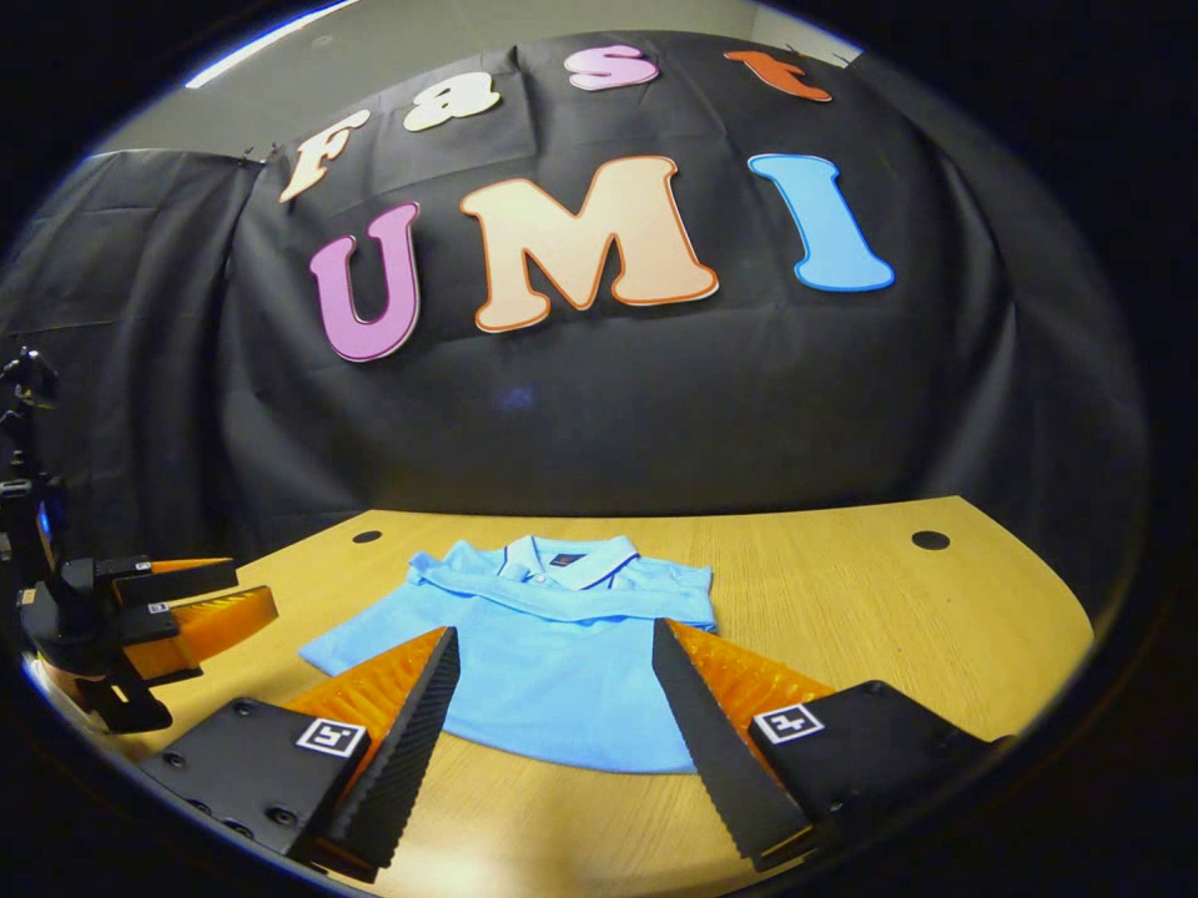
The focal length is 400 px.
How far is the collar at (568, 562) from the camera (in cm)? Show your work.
Real size ≈ 14.7 cm
Opposite edges: (503, 562), (627, 562)
Apparent size = 627 - 503 = 124 px
Distance = focal length · real size / apparent size = 400 · 14.7 / 124 = 47.4 cm
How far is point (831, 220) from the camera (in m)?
0.382
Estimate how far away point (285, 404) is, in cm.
70.8
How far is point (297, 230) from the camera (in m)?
0.599
